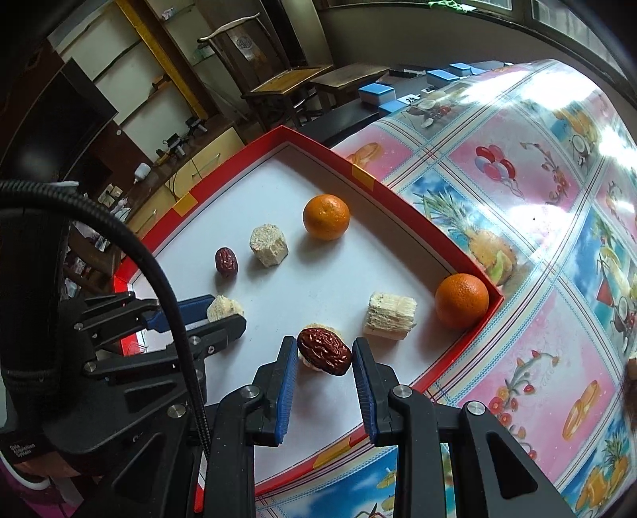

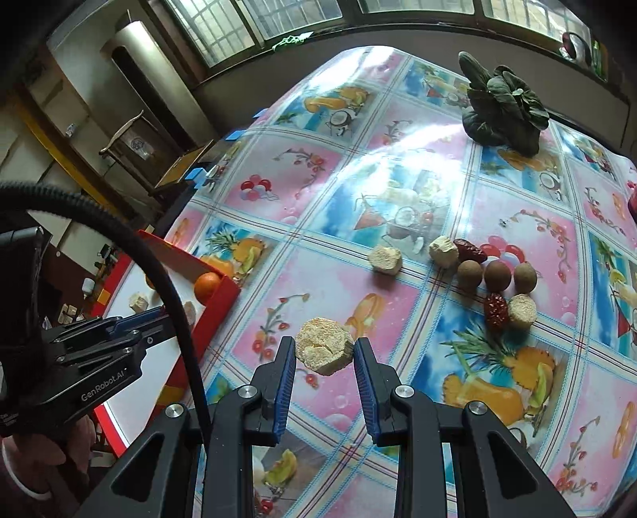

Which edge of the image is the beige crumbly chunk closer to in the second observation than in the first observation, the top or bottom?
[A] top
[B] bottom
[B]
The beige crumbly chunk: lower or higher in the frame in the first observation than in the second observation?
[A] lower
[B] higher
[B]
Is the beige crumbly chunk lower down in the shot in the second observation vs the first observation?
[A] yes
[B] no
[A]
